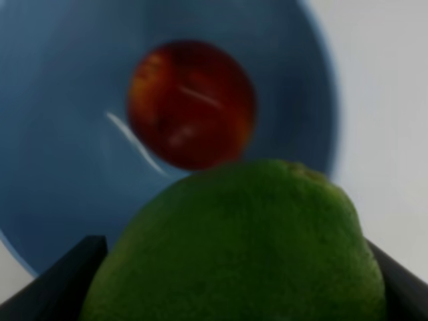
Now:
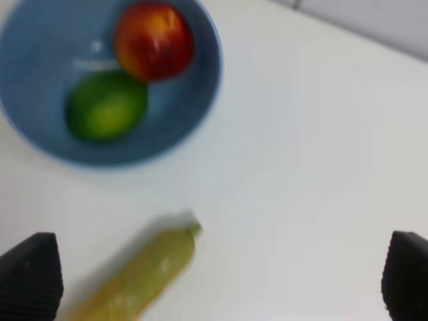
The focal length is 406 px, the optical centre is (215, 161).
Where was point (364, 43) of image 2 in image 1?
out of view
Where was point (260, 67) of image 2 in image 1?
[414, 88]
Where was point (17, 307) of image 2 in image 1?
on the gripper
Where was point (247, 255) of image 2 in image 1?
out of view
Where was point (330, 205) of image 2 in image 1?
out of view
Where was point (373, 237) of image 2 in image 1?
out of view
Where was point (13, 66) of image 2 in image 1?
[5, 142]
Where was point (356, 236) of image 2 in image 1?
out of view
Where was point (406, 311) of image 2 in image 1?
on the gripper
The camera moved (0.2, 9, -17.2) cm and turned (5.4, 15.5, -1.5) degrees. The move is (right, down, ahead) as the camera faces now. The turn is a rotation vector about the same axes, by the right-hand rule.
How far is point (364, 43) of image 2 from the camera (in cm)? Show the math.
In image 1: out of view, so can't triangulate
Depth by eye: about 48.7 cm
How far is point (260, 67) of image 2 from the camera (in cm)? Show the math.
In image 1: (414, 88)
Lens distortion: small
Corrected for the turn = (414, 88) rotated by (-5.4, -15.5, 1.5) degrees = (291, 135)
Disparity in y = 135 - 67 = 68 px
Pixels from centre = 135 - 161 = -26 px
Depth = (focal length * move down - pixels from centre * move ahead) / disparity = (406 * 9 - (-26) * (-17.2)) / 68 = (3654 - 447.2) / 68 = 3206.8 / 68 = 47.2 cm
